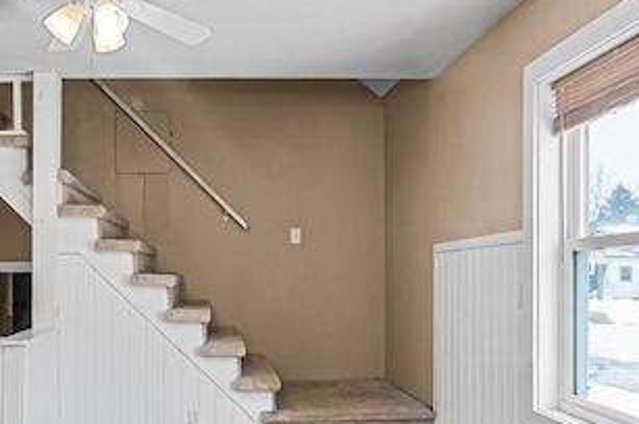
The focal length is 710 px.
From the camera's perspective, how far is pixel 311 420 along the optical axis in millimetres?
3934

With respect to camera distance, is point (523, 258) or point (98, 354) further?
point (98, 354)

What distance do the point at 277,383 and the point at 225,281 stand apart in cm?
118

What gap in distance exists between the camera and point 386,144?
17.3 ft

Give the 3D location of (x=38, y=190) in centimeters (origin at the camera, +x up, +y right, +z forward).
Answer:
(13, -164, 397)

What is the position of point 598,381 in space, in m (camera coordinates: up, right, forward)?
(-0.63, 1.00, 2.75)

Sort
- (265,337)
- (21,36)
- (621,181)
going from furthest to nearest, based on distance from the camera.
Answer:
(265,337) > (21,36) > (621,181)

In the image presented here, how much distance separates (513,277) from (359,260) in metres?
2.11

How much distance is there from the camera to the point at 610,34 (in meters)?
2.56

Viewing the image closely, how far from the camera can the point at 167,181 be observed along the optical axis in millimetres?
5015

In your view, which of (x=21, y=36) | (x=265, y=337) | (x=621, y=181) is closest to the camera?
(x=621, y=181)

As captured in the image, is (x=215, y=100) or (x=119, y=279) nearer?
(x=119, y=279)

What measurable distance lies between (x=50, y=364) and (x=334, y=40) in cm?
226

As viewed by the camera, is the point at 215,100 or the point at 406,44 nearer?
the point at 406,44

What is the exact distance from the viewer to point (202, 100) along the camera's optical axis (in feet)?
16.8

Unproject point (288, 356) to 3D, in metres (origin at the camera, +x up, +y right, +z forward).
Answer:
(-1.05, -0.23, 5.06)

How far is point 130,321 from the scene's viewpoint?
3981mm

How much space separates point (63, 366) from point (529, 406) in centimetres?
249

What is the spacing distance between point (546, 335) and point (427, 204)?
1533mm

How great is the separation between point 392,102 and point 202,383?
7.73 ft

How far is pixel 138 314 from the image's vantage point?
157 inches

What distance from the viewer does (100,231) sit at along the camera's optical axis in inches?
162

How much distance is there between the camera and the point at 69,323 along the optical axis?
393cm
